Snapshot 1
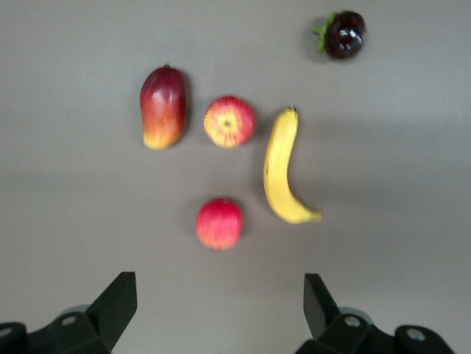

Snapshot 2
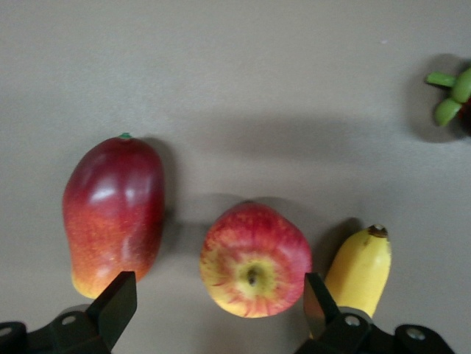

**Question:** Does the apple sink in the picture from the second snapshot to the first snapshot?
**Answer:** no

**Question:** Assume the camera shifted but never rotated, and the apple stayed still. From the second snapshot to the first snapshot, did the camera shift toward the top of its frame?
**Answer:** no

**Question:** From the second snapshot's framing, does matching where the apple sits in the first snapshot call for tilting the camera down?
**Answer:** yes

